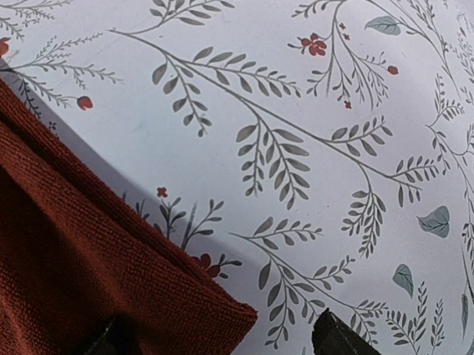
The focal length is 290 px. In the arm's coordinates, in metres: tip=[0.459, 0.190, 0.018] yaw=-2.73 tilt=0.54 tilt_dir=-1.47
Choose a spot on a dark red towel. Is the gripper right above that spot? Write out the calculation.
Dark red towel: pixel (51, 257)
Spot straight below the gripper: (221, 330)
Offset right in the picture ≈ -0.059 m
Offset up in the picture ≈ 0.027 m
Picture right, in the arm's axes = (cos(yaw), sin(yaw)) = (cos(-2.73), sin(-2.73)) = (-0.916, -0.400)
Picture up, in the arm's axes = (-sin(yaw), cos(yaw)) = (0.400, -0.916)
Move = offset right × picture right + offset up × picture up = -0.059 × (-0.916, -0.400) + 0.027 × (0.400, -0.916) = (0.065, -0.001) m
Target = tip + move = (0.459, 0.190) + (0.065, -0.001) = (0.524, 0.189) m
Length of the move = √(0.065² + (-0.001)²) = 0.065 m
Lined up (within 0.02 m)? 0.065 ≥ 0.02, so no
